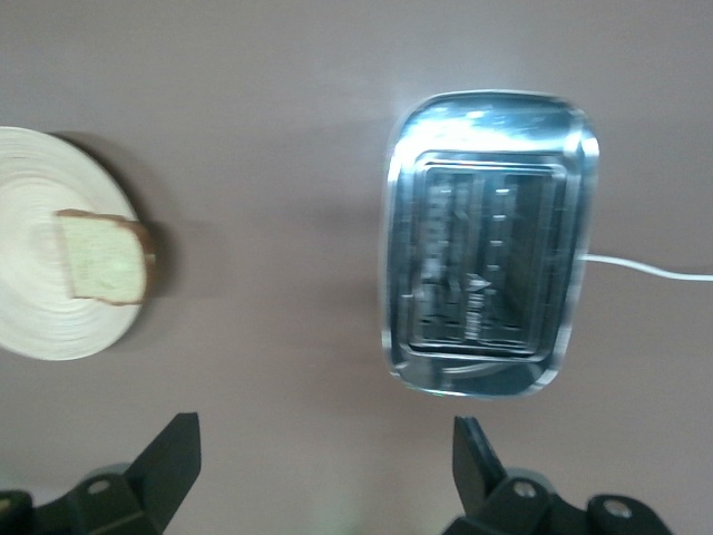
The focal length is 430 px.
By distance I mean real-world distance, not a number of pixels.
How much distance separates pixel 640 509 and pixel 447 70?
0.466m

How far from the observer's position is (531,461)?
1.940 feet

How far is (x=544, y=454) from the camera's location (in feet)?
1.923

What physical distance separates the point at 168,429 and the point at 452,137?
0.266m

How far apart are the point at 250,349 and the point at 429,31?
450 mm

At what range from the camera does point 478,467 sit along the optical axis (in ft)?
0.380

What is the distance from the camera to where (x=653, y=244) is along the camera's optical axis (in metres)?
0.497

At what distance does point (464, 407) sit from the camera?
581 mm

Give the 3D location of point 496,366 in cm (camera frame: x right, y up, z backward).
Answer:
(11.6, -8.2, -36.5)

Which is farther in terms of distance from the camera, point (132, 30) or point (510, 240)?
point (132, 30)

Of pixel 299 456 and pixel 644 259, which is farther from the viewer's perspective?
pixel 299 456

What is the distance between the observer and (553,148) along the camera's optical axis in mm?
310

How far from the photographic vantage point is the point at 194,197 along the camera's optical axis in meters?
0.544

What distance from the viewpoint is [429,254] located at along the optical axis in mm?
349

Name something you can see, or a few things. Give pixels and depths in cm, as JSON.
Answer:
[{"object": "bread", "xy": [106, 259], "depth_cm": 52.7}, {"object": "plate", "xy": [33, 301], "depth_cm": 59.5}, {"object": "toaster", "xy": [490, 241], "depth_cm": 34.8}]

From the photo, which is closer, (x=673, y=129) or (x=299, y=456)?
(x=673, y=129)

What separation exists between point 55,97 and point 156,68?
0.141m

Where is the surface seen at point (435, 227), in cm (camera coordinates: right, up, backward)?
(6.0, 3.3, -34.4)
